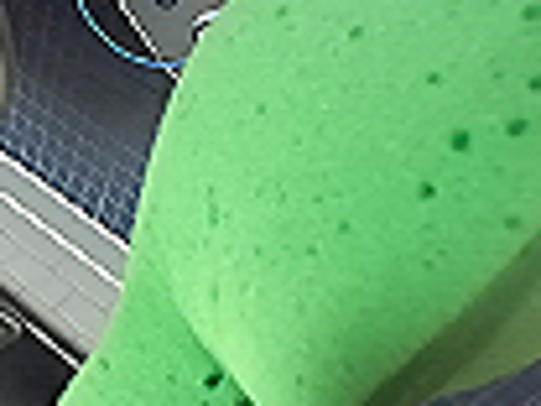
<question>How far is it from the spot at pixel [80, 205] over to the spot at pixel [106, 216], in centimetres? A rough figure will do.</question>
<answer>8 centimetres.</answer>
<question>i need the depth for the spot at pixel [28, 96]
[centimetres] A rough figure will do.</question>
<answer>99 centimetres.</answer>
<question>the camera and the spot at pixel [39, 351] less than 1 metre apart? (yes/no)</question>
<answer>Yes.</answer>
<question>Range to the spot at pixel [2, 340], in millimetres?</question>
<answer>765 millimetres.</answer>
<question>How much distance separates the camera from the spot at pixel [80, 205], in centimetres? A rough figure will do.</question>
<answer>106 centimetres.</answer>
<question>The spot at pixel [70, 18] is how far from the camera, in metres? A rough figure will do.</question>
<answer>0.87 metres.</answer>
